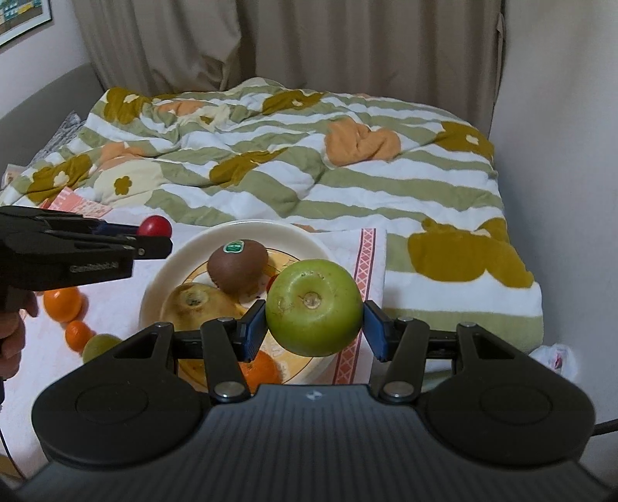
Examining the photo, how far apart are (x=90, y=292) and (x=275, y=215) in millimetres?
413

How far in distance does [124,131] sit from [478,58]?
1.48m

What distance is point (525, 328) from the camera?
32.4 centimetres

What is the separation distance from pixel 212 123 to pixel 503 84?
1.13 meters

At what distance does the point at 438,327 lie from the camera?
0.37m

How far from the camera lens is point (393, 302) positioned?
1.352 ft

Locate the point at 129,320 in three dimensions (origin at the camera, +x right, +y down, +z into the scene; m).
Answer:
(-0.206, 0.093, 0.267)

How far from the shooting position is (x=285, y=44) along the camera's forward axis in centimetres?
108.6

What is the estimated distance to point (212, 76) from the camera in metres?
1.20

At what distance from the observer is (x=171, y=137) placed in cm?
89.7

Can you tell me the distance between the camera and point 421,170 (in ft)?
2.30

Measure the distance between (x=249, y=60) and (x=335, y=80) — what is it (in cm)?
42.0

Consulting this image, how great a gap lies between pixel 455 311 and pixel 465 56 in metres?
1.12

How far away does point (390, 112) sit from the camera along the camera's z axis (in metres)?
0.96

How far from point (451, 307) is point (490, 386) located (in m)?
0.37

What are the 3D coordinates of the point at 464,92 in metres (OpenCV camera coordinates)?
(0.687, -0.655, 1.048)

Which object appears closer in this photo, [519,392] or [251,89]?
[519,392]

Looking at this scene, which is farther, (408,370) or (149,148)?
(149,148)

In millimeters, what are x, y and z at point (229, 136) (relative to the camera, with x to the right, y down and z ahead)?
(-273, -334, 884)

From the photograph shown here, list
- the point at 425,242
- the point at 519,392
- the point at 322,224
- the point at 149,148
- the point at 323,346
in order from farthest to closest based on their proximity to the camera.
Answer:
1. the point at 149,148
2. the point at 322,224
3. the point at 425,242
4. the point at 323,346
5. the point at 519,392

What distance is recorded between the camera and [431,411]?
4.7cm

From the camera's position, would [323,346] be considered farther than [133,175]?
No

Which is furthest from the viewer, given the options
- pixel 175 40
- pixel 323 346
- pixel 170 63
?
pixel 170 63
